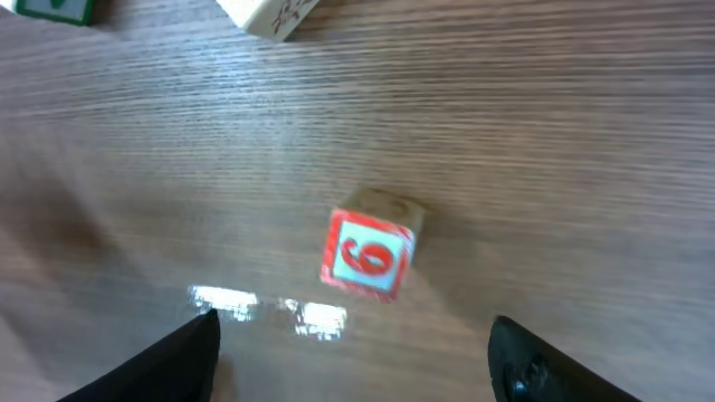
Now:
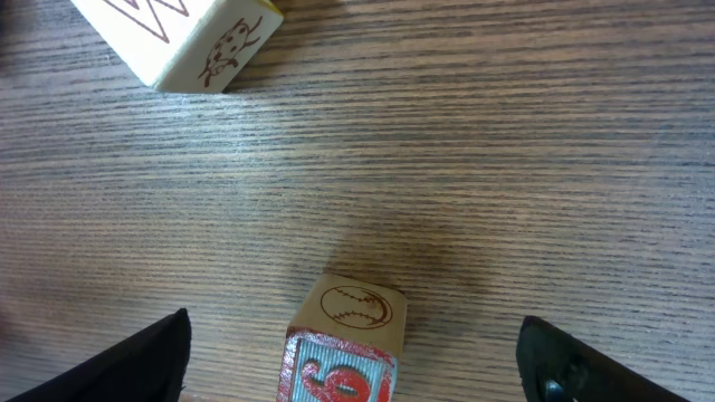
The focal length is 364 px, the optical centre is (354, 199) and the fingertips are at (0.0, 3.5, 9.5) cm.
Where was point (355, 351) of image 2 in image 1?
[382, 230]
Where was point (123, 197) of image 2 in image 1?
[200, 127]
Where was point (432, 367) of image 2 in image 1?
[441, 268]
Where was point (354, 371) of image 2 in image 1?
[381, 246]
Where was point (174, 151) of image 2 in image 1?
[243, 89]
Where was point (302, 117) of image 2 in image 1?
[345, 60]
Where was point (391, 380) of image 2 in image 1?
[408, 252]
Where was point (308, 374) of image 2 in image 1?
[347, 250]
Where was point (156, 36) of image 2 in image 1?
out of view
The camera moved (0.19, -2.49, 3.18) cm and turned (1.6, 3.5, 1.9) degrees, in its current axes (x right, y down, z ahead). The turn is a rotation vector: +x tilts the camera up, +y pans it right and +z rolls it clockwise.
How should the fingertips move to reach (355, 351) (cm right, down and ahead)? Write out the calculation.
Match in image 1: (382, 230)
Lens distortion: small
Without the rotation = (382, 230) rotated by (-1.6, -3.5, -1.9) degrees = (361, 240)
Parallax in y = 240 − 351 = -111 px
Pixels from centre = 240 − 199 = 41 px
Depth = (focal length × move down − pixels from centre × move ahead) / parallax = (364 × (-2.49) − 41 × 3.18) / (-111) = (-906.36 − 130.38) / (-111) = -1036.74 / (-111) = 9.3 cm
Right of the camera = (x − centre x) × depth / focal length = (355 − 354) × 9.3 / 364 = 0.0 cm
Down from the camera = (y − centre y) × depth / focal length = (351 − 199) × 9.3 / 364 = 3.9 cm
From the fingertips = (right, down, depth) − fingertips = (0.0, 3.9, 9.3) − (0.0, 3.5, 9.5) = (0.0, 0.4, -0.2) cm
Between the fingers? yes
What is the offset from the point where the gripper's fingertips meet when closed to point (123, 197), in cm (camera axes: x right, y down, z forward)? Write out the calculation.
Match in image 1: (200, 127)
Lens distortion: small
Without the rotation = (200, 127) rotated by (-1.6, -3.5, -1.9) degrees = (172, 141)
Parallax in y = 141 − 197 = -56 px
Pixels from centre = 141 − 199 = -58 px
Depth = (focal length × move down − pixels from centre × move ahead) / parallax = (364 × (-2.49) − (-58) × 3.18) / (-56) = (-906.36 − (-184.44)) / (-56) = -721.92 / (-56) = 12.9 cm
Right of the camera = (x − centre x) × depth / focal length = (123 − 354) × 12.9 / 364 = -8.2 cm
Down from the camera = (y − centre y) × depth / focal length = (197 − 199) × 12.9 / 364 = -0.1 cm
From the fingertips = (right, down, depth) − fingertips = (-8.2, -0.1, 12.9) − (0.0, 3.5, 9.5) = (-8.2, -3.6, 3.4) cm
Between the fingers? no
